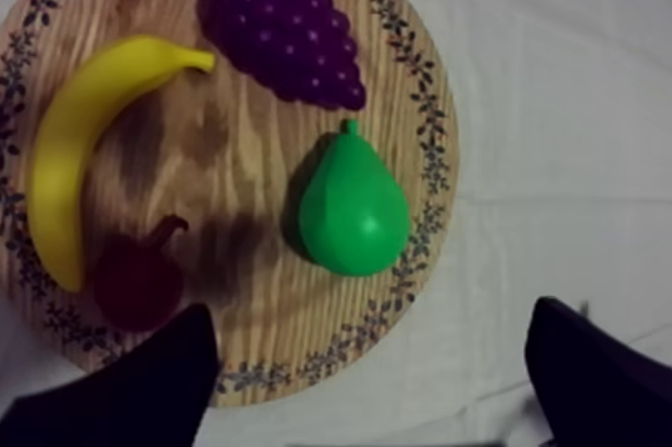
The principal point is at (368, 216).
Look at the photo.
**I need the 3D location of the banana in the camera's coordinate frame (x right, y up, z forward). What is it in centimetres?**
-14.6, 3.9, 21.2

**xyz of the grapes relative to the camera, in centimetres, axes x right, y up, z forward.**
-4.4, 10.0, 25.2

**How is the pear positioned relative to the camera? Give its x, y, z in centimetres, where the axes are x right, y up, z forward.**
-1.0, 0.1, 26.3

